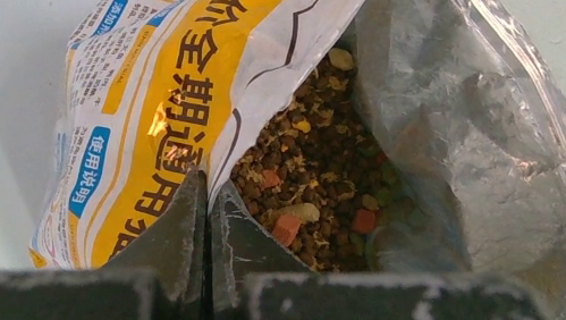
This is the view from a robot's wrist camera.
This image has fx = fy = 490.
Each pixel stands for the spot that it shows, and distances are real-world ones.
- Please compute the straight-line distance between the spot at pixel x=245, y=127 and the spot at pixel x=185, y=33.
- I get 6.2 centimetres.
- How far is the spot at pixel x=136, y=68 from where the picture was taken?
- Around 17.6 centimetres.
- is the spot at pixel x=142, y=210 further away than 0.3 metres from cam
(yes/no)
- no
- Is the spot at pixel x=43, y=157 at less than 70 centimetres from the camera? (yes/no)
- yes
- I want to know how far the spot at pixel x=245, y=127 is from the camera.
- Around 12.8 centimetres.
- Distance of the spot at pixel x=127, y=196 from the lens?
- It's roughly 16.2 centimetres from the lens.
